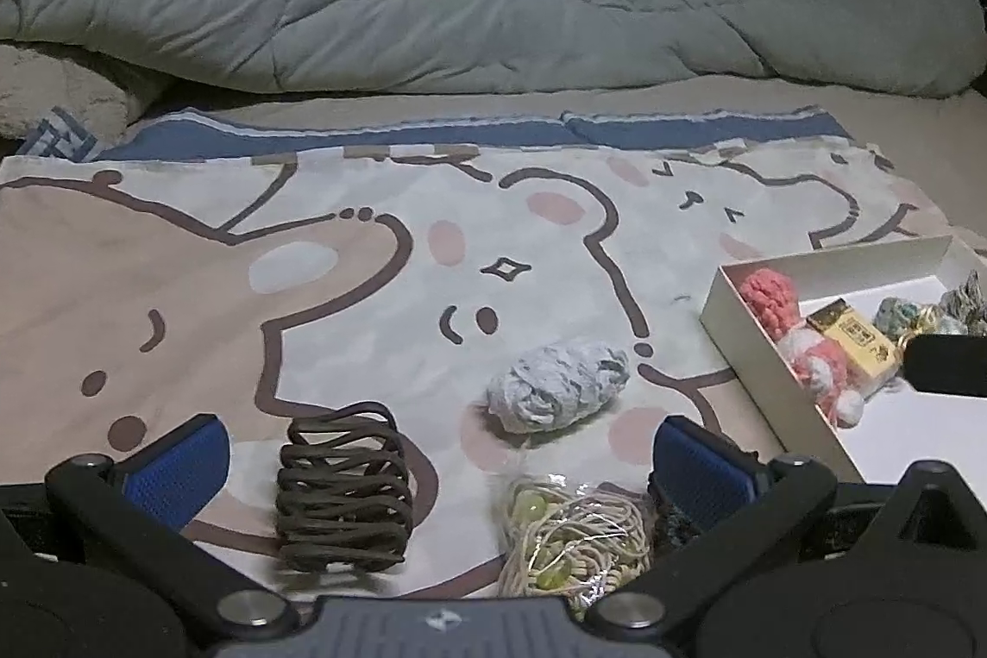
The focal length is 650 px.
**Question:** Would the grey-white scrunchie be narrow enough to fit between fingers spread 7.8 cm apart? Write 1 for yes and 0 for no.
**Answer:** 1

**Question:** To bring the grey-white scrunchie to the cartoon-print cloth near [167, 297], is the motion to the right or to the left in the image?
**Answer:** Left.

